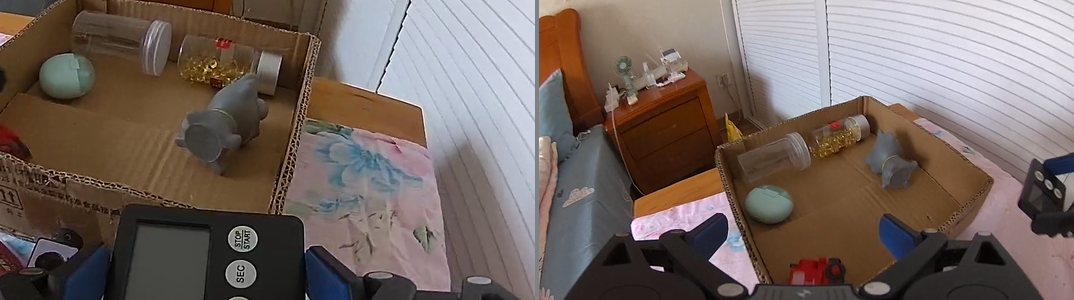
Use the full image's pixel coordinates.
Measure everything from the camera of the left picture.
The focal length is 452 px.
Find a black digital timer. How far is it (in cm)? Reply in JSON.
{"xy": [204, 278], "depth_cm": 11.6}
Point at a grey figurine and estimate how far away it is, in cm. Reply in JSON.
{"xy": [227, 123], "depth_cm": 31.8}
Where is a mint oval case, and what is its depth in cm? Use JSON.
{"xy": [65, 78], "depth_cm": 37.9}
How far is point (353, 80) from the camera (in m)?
1.085
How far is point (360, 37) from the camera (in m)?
1.063
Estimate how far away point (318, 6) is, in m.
1.546
